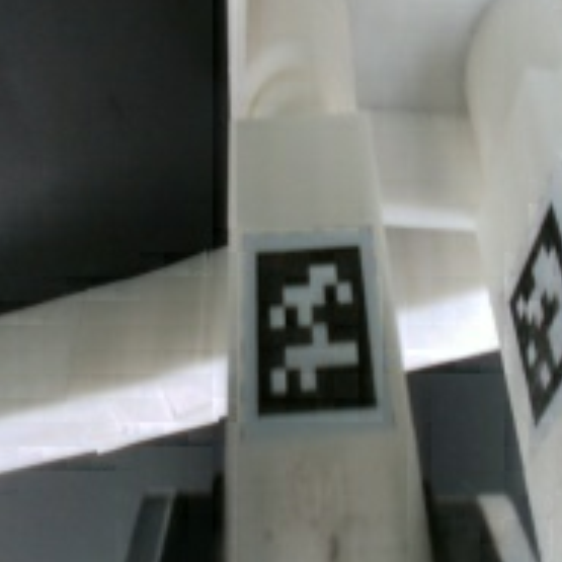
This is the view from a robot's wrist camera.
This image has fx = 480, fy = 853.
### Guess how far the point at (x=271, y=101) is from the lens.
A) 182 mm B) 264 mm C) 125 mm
C)

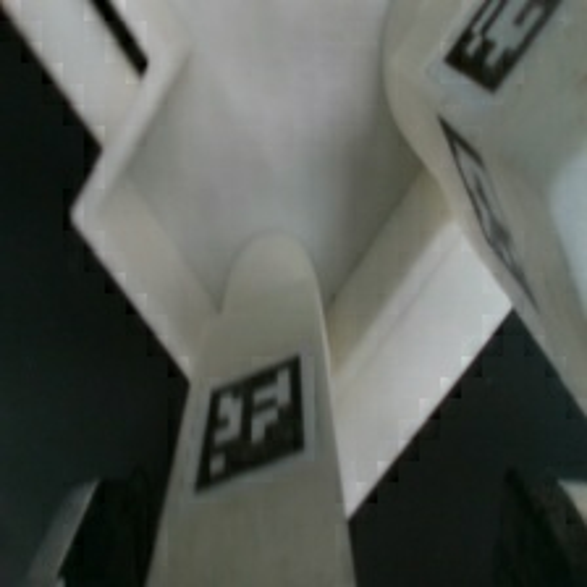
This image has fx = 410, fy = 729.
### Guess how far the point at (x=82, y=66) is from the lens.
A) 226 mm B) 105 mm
B)

